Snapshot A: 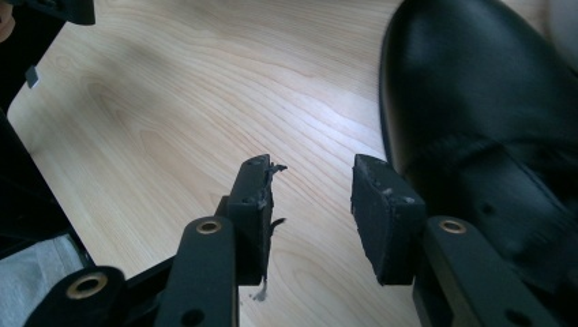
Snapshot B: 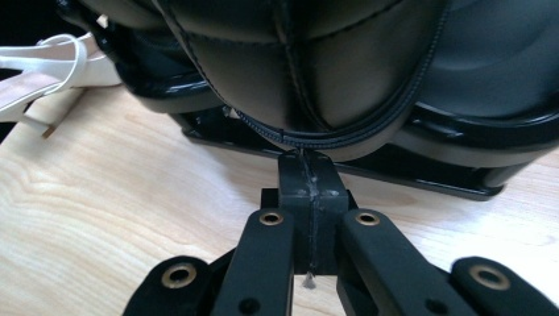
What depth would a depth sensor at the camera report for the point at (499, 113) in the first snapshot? 94mm
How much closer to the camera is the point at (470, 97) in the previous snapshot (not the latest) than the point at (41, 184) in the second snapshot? 209mm
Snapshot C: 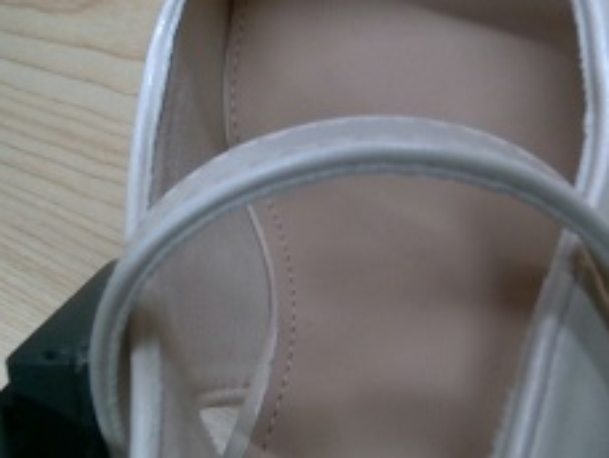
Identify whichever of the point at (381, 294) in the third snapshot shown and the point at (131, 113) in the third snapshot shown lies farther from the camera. the point at (131, 113) in the third snapshot shown
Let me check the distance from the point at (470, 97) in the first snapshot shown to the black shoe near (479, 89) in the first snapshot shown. 5mm
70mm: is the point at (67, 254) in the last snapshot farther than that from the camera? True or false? true
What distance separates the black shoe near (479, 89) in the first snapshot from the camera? 107mm
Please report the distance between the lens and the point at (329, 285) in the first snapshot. 190mm
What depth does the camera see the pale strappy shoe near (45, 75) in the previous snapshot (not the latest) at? 310mm
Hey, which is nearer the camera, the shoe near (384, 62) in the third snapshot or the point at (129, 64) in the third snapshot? the shoe near (384, 62) in the third snapshot
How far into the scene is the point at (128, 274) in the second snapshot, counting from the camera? 246mm
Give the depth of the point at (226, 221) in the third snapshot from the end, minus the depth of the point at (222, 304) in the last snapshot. -25mm
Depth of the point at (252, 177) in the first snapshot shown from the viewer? 87mm
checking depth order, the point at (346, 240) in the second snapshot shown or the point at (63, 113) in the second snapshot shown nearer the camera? the point at (346, 240) in the second snapshot shown
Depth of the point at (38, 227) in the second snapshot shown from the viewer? 292mm
